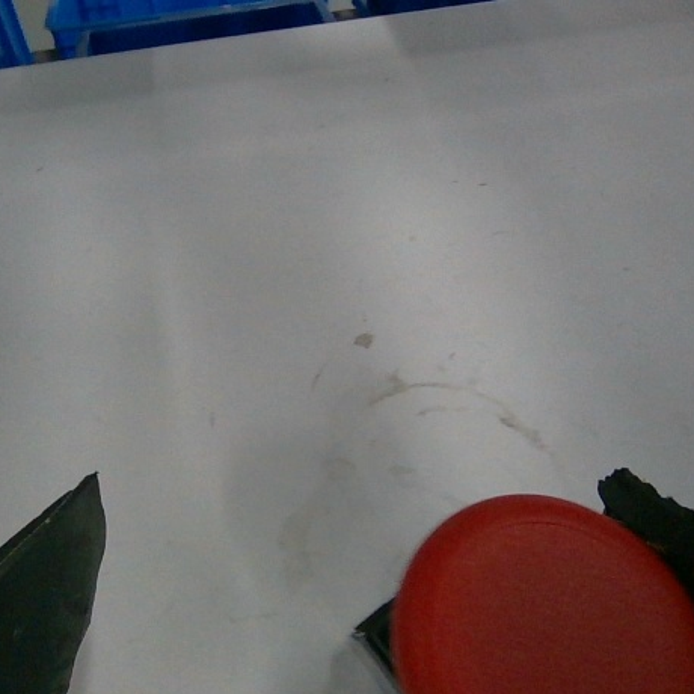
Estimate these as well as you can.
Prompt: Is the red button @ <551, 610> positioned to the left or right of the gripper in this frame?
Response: right

